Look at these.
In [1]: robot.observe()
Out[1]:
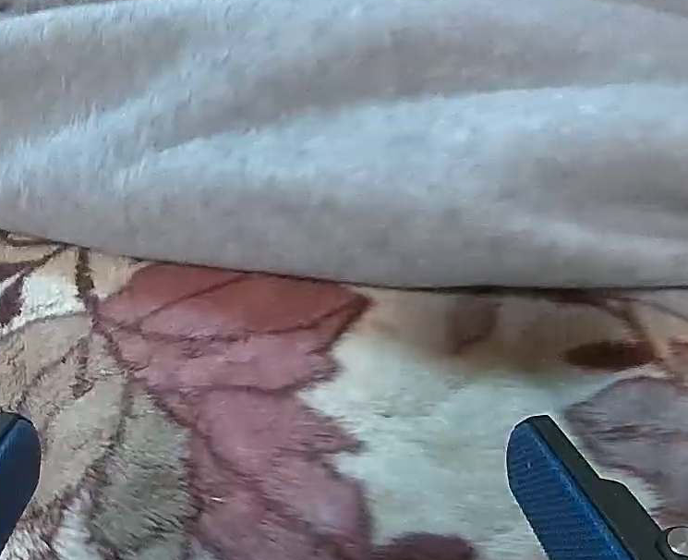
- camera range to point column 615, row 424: 6.1 inches.
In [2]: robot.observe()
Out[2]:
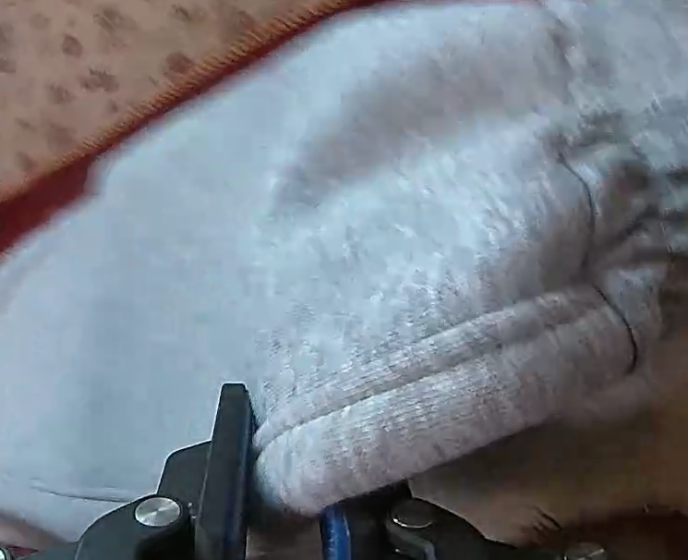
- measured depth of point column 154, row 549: 2.8 inches.
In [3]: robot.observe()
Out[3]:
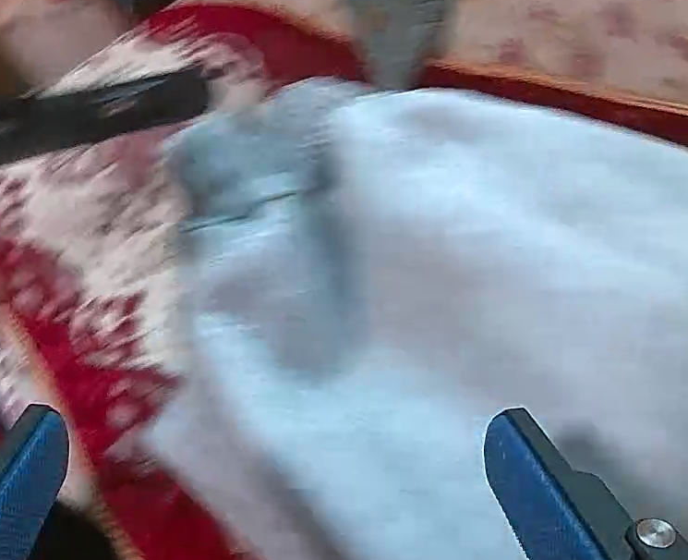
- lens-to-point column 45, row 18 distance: 51.8 inches.
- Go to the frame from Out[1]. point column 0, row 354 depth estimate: 7.1 inches.
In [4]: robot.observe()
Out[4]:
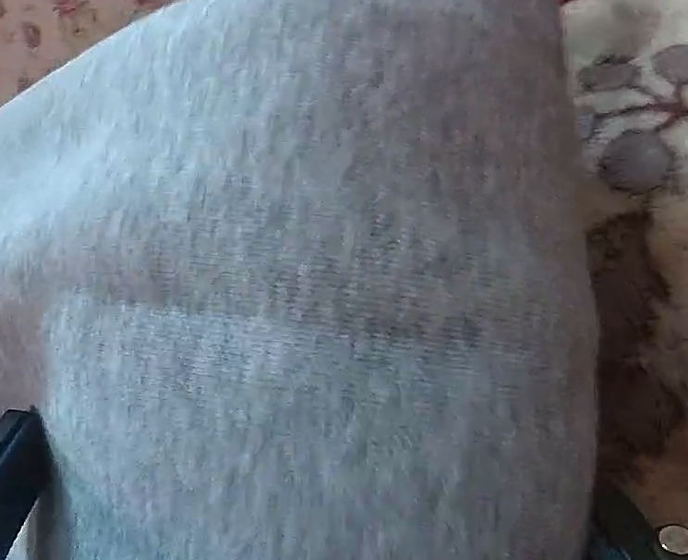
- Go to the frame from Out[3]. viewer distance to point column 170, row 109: 6.7 inches.
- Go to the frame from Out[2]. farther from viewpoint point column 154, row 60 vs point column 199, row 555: Point column 154, row 60.
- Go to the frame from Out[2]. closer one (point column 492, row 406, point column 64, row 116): Point column 492, row 406.
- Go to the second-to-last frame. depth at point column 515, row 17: 18.9 inches.
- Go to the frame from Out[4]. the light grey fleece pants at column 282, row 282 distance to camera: 3.3 inches.
